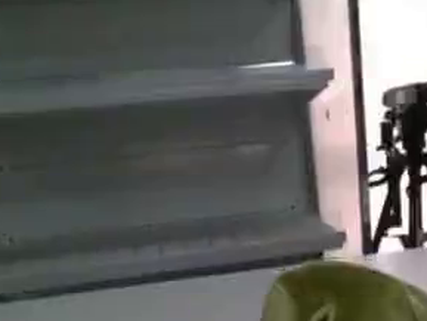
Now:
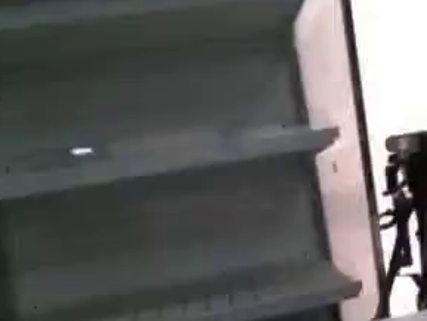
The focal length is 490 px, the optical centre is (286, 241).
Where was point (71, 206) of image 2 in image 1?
[53, 138]
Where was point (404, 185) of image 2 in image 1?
[398, 141]
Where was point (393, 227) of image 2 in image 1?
[384, 184]
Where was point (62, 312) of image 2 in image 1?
[39, 246]
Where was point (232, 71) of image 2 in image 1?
[230, 9]
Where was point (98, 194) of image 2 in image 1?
[82, 127]
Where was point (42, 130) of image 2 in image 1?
[26, 55]
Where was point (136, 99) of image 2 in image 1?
[127, 30]
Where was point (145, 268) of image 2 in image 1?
[127, 208]
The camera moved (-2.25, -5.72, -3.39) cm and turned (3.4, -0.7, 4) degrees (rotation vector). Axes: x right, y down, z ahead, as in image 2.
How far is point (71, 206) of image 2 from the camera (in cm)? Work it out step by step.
Same point in image 1: (53, 138)
Lens distortion: small
With the camera's turn undone = (53, 138) rotated by (-3.4, 0.7, -4) degrees = (57, 184)
Disparity in y = 184 − 206 = -22 px
Pixels from centre = 184 − 241 = -57 px
Depth = (focal length × move down − pixels from centre × move ahead) ÷ disparity = (490 × (-5.72) − (-57) × (-3.39)) ÷ (-22) = (-2802.8 − 193.23) ÷ (-22) = -2996.03 ÷ (-22) = 136.2 cm
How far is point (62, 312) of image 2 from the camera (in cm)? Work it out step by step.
Same point in image 1: (39, 246)
Lens distortion: small
With the camera's turn undone = (39, 246) rotated by (-3.4, 0.7, -4) degrees = (48, 292)
Disparity in y = 292 − 312 = -20 px
Pixels from centre = 292 − 241 = 51 px
Depth = (focal length × move down − pixels from centre × move ahead) ÷ disparity = (490 × (-5.72) − 51 × (-3.39)) ÷ (-20) = (-2802.8 − (-172.89)) ÷ (-20) = -2629.91 ÷ (-20) = 131.5 cm
